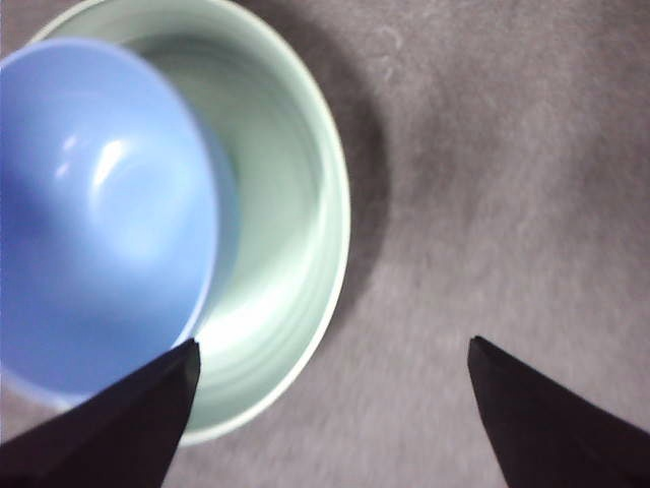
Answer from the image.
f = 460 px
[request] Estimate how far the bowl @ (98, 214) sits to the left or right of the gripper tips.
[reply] 12.3 cm to the left
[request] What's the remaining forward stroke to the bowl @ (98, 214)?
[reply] 12.4 cm
